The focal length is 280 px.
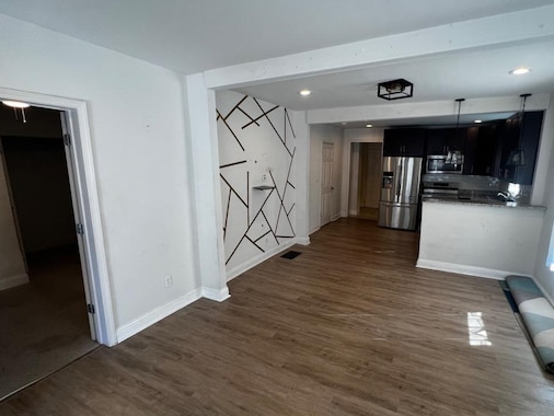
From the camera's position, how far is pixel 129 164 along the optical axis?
2700 mm

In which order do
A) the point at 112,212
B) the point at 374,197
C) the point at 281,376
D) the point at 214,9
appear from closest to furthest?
the point at 214,9, the point at 281,376, the point at 112,212, the point at 374,197

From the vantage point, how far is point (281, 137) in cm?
496

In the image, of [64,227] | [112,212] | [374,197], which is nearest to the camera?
[112,212]

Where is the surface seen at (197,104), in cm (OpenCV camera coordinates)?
(-81, -109, 313)

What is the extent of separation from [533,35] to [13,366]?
436 cm

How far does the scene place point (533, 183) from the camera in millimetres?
3502

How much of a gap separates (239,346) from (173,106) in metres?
2.45

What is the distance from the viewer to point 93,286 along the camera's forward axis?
261 centimetres

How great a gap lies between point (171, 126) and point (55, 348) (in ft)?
7.47

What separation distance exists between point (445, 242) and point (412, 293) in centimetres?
121

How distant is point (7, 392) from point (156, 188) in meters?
1.83

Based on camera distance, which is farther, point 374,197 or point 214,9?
point 374,197

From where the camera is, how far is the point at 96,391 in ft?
7.04

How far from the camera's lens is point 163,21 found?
6.41 ft

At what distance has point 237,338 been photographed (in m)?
2.67

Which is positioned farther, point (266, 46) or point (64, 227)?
point (64, 227)

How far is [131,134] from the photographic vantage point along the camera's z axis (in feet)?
8.86

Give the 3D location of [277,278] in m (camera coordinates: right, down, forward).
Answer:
(0.03, 1.01, 3.99)

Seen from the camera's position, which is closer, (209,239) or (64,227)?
(209,239)

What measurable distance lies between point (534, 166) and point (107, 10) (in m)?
4.83

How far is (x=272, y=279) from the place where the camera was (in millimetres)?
3959

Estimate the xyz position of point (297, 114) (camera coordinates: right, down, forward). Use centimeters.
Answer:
(41, -170, 521)
